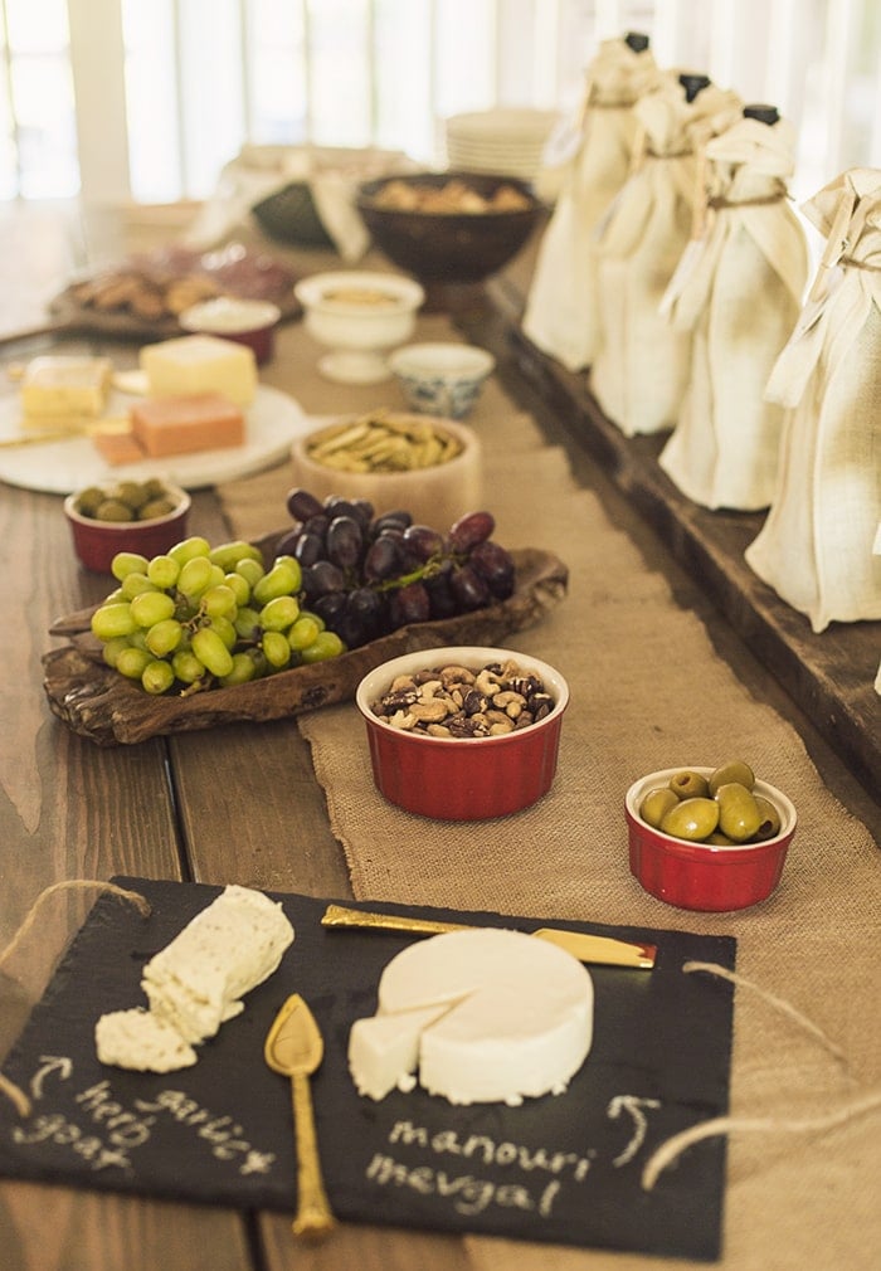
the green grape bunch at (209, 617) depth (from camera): 1.39 m
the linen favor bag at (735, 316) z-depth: 1.62 m
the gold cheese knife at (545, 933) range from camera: 1.18 m
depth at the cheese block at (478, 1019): 1.07 m
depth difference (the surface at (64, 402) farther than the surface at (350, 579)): 0.47 m
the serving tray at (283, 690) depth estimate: 1.40 m
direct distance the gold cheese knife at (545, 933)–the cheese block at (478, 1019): 0.11 m
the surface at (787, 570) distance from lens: 1.50 m
